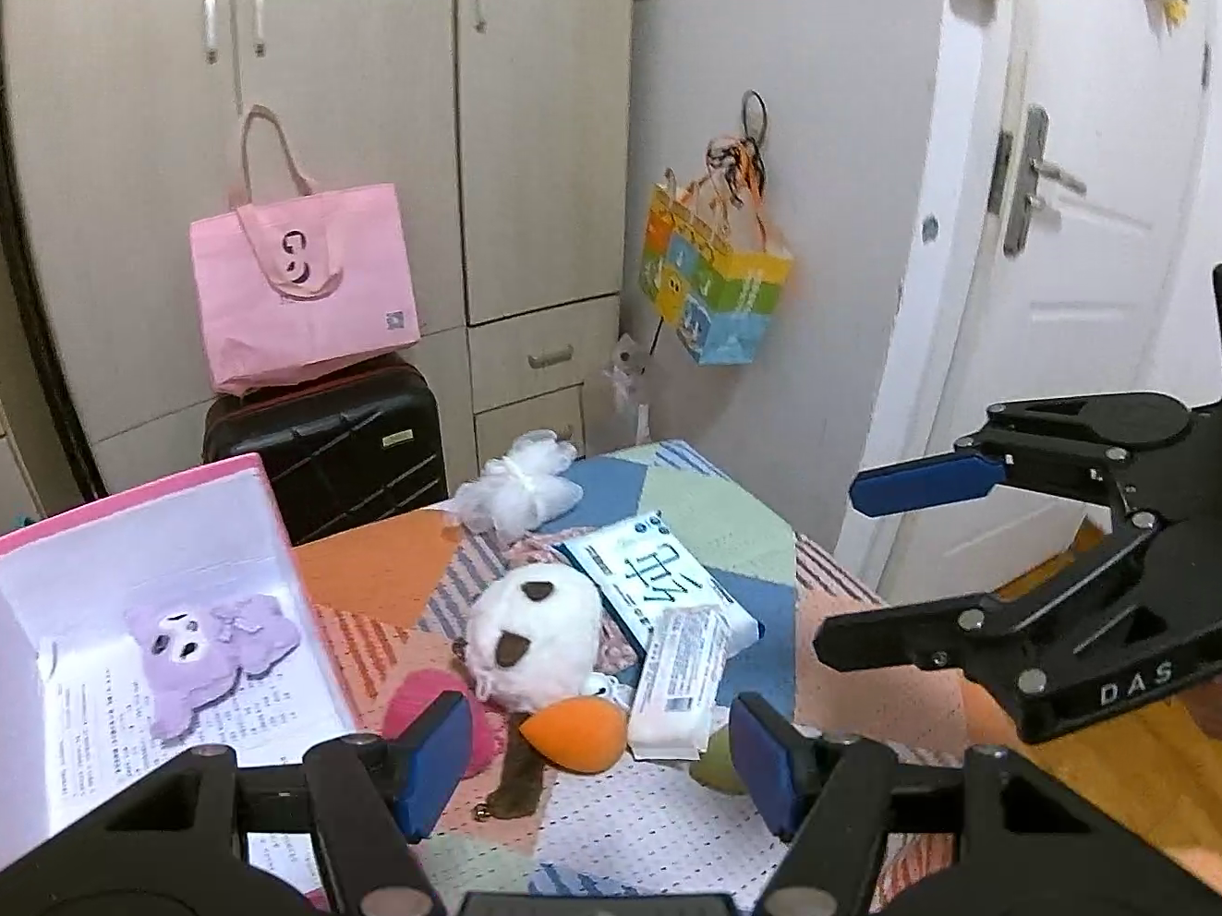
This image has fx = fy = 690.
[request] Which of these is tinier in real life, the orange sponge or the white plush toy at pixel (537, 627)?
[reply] orange sponge
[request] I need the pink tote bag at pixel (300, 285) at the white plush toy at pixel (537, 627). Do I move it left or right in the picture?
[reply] right
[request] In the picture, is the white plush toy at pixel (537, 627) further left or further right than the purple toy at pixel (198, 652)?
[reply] right
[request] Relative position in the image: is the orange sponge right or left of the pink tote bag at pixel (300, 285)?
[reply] right
